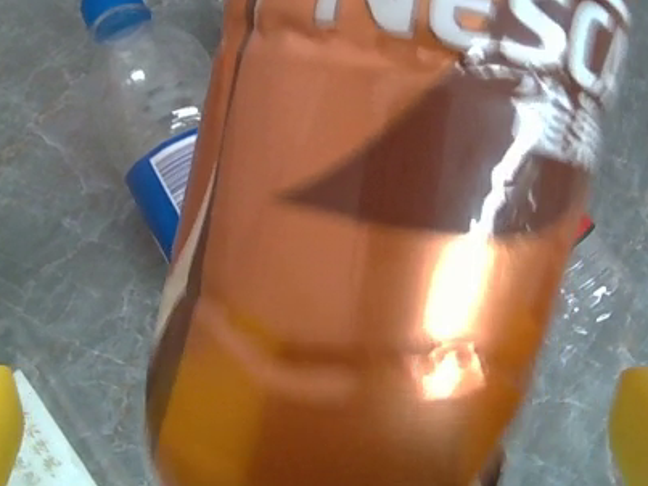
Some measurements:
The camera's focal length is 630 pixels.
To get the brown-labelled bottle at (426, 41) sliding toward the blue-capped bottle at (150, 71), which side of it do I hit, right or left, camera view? Right.
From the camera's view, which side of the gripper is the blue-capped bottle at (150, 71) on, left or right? Left.
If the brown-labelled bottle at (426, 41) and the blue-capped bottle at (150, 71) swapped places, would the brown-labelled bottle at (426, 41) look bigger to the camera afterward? No.
